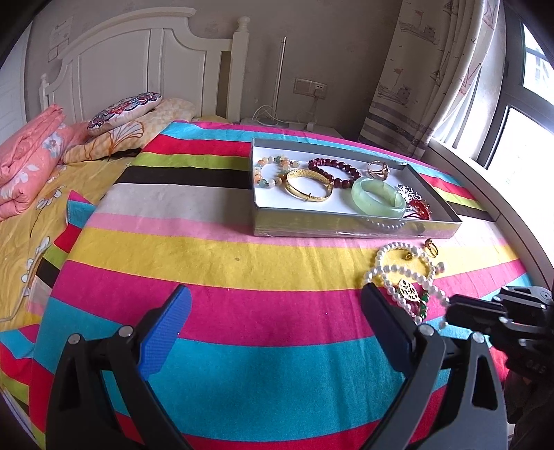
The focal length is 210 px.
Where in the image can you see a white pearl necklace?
(402, 270)

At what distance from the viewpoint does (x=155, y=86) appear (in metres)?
0.800

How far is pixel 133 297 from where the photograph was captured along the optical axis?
5.04 inches

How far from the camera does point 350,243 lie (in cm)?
20.2

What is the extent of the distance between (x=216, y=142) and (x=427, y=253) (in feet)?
1.200

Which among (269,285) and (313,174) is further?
(313,174)

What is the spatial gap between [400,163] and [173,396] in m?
0.445

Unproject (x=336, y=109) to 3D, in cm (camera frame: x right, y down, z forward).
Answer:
(33.5, -65.1, 101.7)

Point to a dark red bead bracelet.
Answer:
[334,170]

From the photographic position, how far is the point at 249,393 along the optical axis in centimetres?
9.7

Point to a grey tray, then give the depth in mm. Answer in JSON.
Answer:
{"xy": [350, 229], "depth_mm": 196}

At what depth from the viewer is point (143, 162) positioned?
0.267m

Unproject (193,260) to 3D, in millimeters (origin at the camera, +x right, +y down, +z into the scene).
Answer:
(-67, 27, 163)

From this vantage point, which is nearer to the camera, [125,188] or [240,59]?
[125,188]

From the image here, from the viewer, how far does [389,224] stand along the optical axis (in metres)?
0.196

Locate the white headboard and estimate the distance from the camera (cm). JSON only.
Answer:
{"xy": [139, 69], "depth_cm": 71.0}

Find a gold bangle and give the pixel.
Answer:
(308,185)

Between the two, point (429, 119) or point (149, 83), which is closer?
point (429, 119)

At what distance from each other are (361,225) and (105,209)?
278mm

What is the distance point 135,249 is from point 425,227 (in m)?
0.307

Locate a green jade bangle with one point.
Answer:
[378,198]

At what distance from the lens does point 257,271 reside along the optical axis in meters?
0.165

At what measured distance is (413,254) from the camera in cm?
19.6
